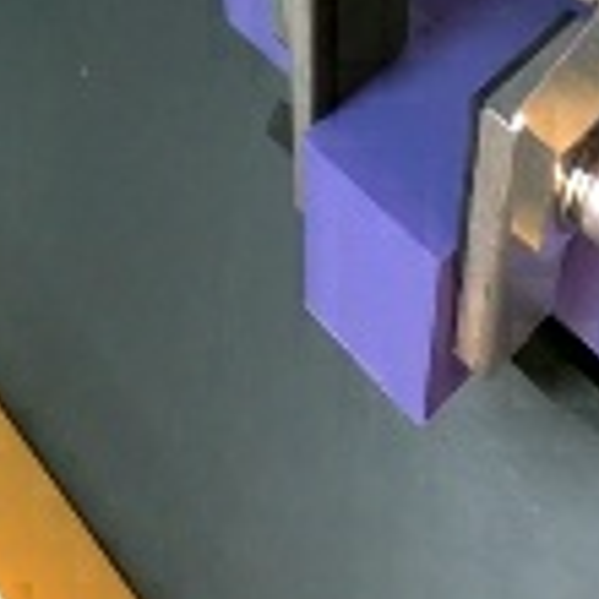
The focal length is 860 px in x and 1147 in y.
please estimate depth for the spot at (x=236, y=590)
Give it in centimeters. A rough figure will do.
26 cm

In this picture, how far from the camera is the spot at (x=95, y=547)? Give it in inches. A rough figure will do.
11 in

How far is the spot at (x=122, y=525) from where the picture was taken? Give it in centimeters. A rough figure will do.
29 cm

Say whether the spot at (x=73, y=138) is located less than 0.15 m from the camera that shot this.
no

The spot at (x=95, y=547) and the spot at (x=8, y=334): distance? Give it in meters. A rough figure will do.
0.08 m

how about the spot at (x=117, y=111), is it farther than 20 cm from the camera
yes

